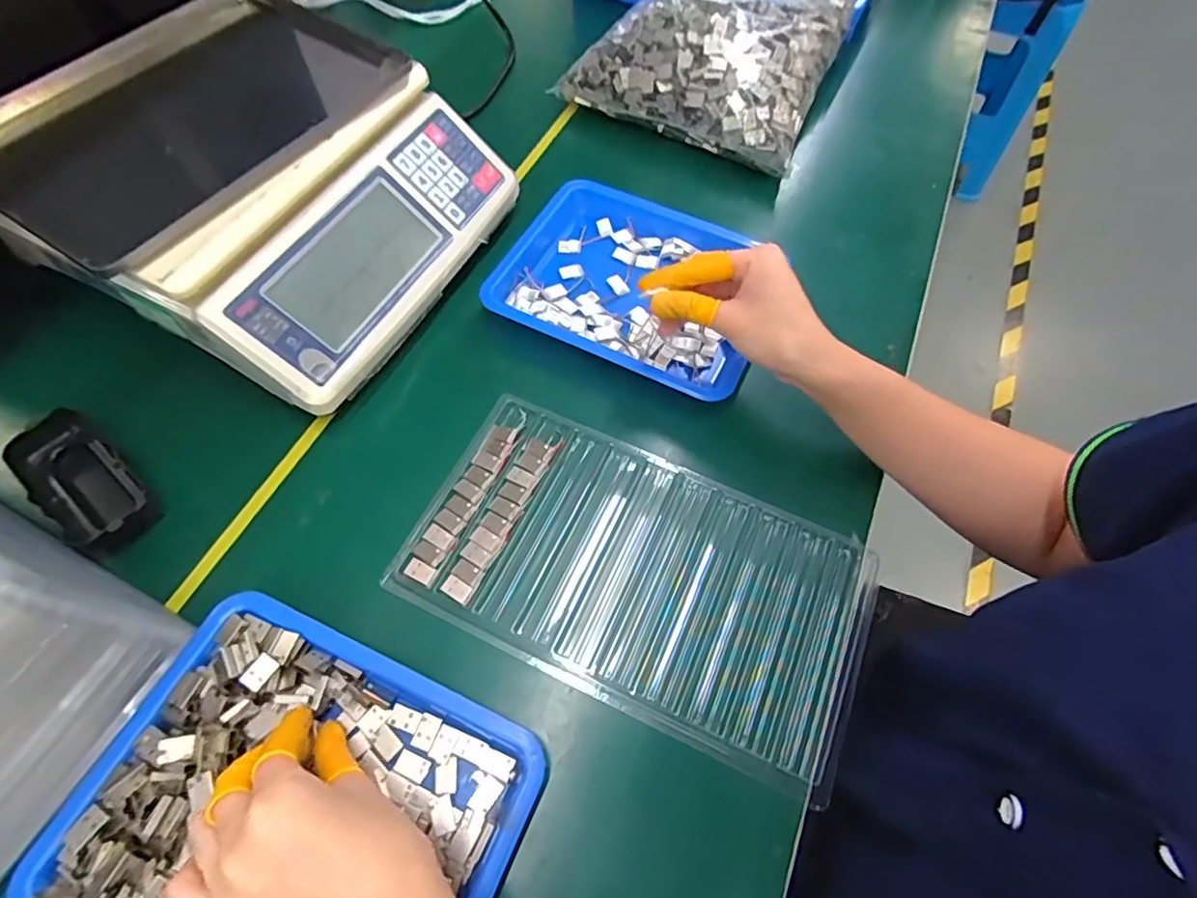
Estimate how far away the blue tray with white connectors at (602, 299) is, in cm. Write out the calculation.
Opposite edges: (494, 268), (744, 373)
Actual size ≈ 22.9 cm
Size in the image = √((744 − 494)² + (373 − 268)²) = 271 px
Focal length ≈ 580 px
Distance = focal length × actual size ÷ size in the image = 580 × 22.9 ÷ 271 = 49.0 cm
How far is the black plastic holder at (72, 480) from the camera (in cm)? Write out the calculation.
Opposite edges: (30, 427), (131, 543)
Actual size ≈ 10.4 cm
Size in the image = √((131 − 30)² + (543 − 427)²) = 154 px
Distance = focal length × actual size ÷ size in the image = 580 × 10.4 ÷ 154 = 39.2 cm
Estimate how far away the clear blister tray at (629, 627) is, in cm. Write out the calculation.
Opposite edges: (446, 478), (854, 683)
Actual size ≈ 30.2 cm
Size in the image = √((854 − 446)² + (683 − 478)²) = 457 px
Distance = focal length × actual size ÷ size in the image = 580 × 30.2 ÷ 457 = 38.3 cm
